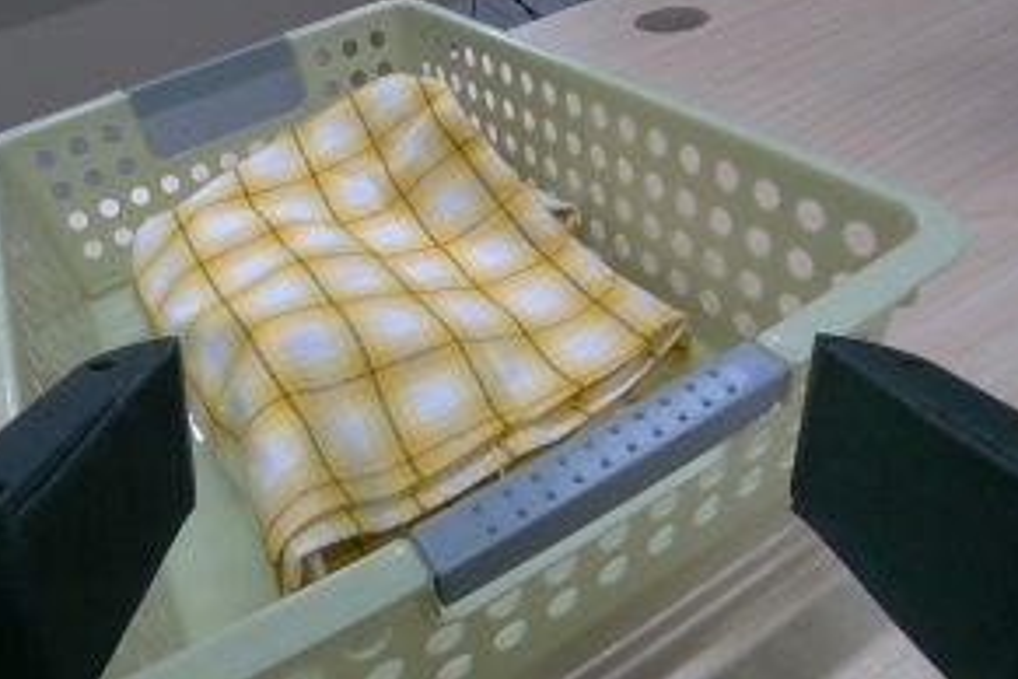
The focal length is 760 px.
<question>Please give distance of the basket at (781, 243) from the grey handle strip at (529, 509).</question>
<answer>around 13 cm</answer>
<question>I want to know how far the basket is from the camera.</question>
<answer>around 21 cm</answer>
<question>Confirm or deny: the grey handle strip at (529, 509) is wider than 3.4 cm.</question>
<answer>nope</answer>
